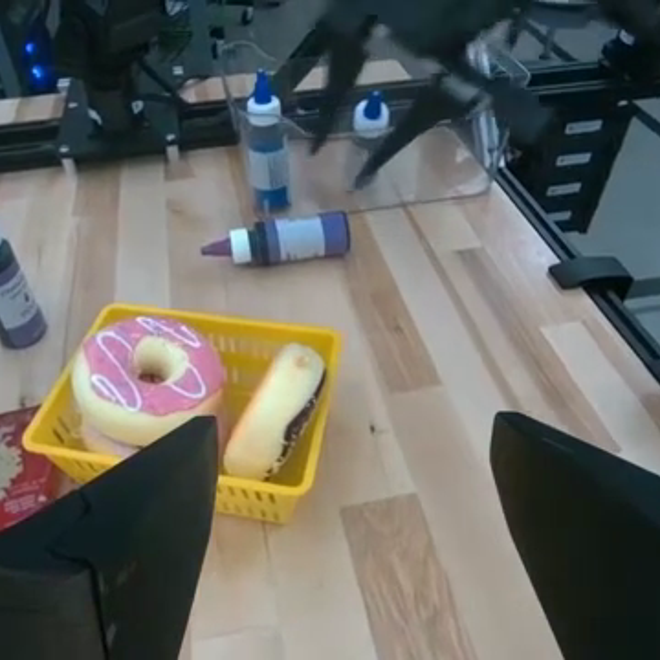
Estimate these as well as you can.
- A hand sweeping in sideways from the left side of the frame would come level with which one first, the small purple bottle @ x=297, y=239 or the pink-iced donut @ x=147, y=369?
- the pink-iced donut
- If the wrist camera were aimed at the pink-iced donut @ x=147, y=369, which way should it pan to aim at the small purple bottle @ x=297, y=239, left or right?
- right
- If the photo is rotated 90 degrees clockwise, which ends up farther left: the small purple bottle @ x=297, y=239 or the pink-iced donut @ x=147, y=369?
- the pink-iced donut
